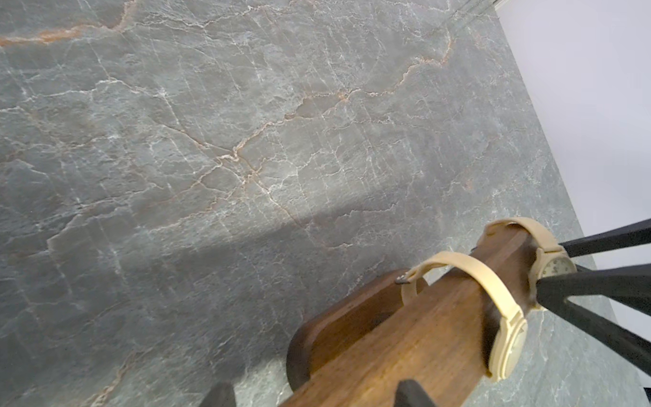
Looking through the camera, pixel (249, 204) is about 0.203 metres away.
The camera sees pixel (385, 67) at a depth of 0.342 metres.
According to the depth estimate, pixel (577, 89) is 0.574 metres from the camera.
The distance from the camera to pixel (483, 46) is 0.528 metres.
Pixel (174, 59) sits 0.202 metres from the camera.
